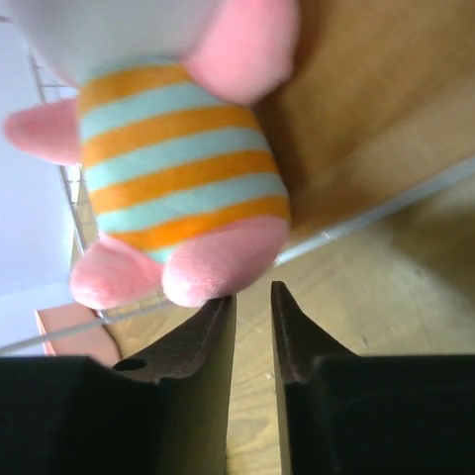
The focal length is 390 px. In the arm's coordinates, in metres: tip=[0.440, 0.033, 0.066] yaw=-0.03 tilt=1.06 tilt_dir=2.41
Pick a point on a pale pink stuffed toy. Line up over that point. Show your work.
Pale pink stuffed toy: pixel (240, 59)
Where the gripper would land: (343, 264)
Offset right in the picture ≈ -0.008 m
Offset up in the picture ≈ 0.083 m
Picture right, in the arm's axes = (cos(yaw), sin(yaw)) = (cos(-0.03), sin(-0.03)) = (1.000, -0.030)
Picture up, in the arm's axes = (-sin(yaw), cos(yaw)) = (0.030, 1.000)
Move = offset right × picture right + offset up × picture up = -0.008 × (1.000, -0.030) + 0.083 × (0.030, 1.000) = (-0.006, 0.083) m
Goal = tip + move = (0.440, 0.033) + (-0.006, 0.083) = (0.434, 0.116) m
Distance to move = √((-0.006)² + 0.083²) = 0.083 m
Already lined up (within 0.02 m)? 0.083 ≥ 0.02, so no
